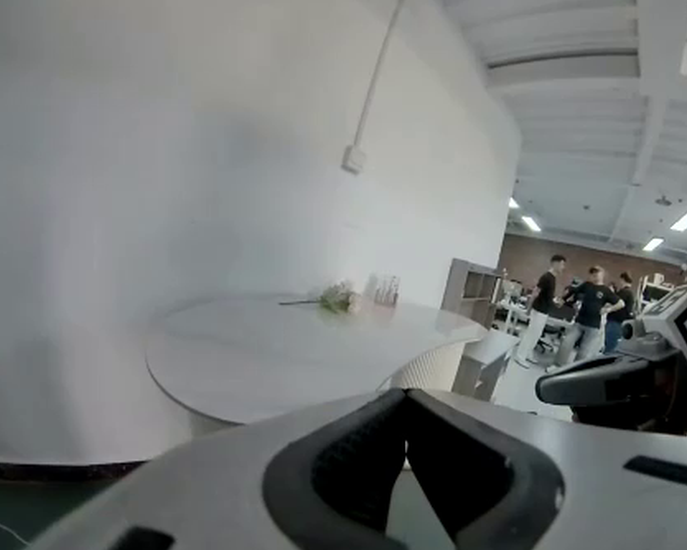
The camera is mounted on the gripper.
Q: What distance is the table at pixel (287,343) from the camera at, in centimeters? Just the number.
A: 59.8
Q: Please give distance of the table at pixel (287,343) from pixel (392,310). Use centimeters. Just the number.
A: 59.2
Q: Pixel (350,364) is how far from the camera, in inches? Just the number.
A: 21.3
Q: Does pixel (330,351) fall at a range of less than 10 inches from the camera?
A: no
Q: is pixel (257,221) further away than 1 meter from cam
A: no
